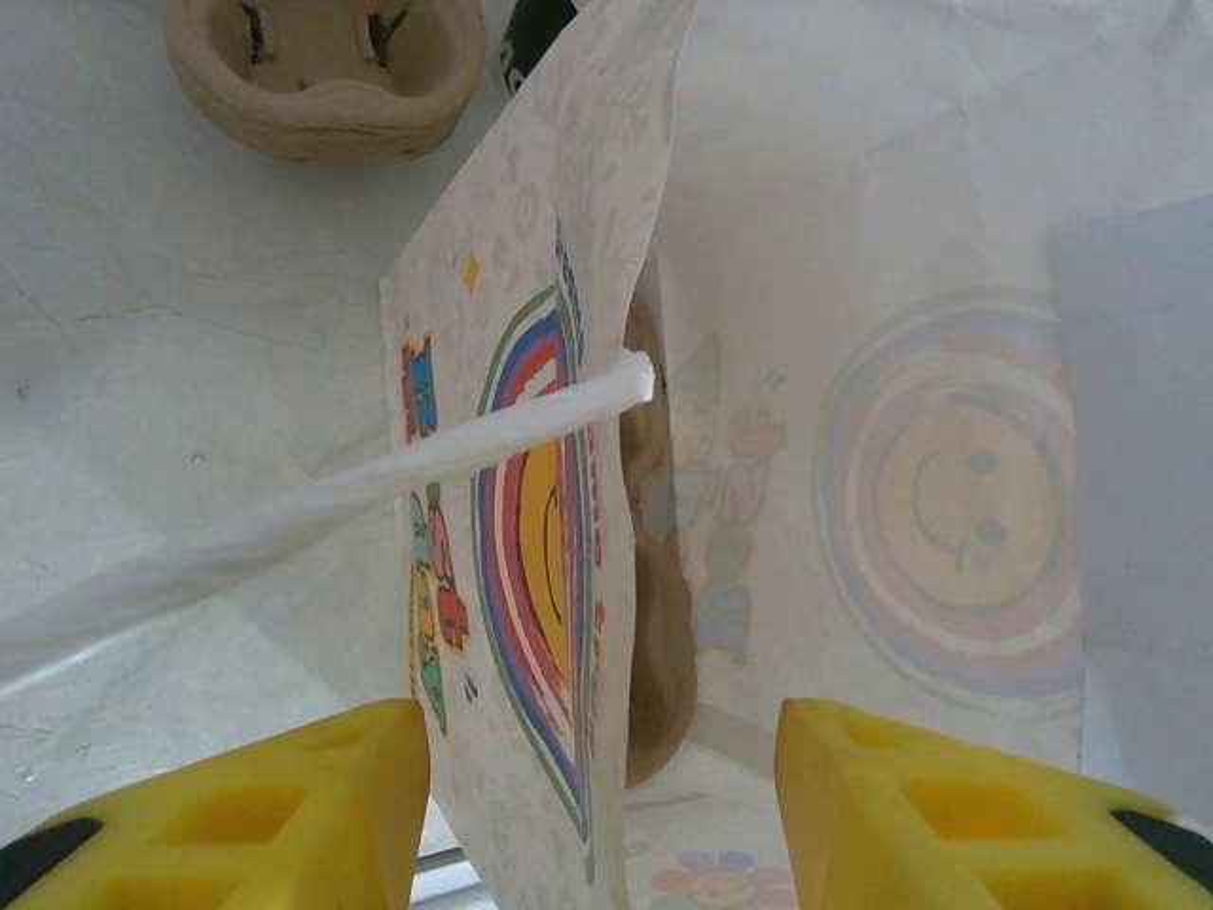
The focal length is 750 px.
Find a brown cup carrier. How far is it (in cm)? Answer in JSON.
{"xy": [268, 55], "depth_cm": 27.6}
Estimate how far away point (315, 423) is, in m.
0.306
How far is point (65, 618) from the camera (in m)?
0.266
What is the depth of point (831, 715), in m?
0.083
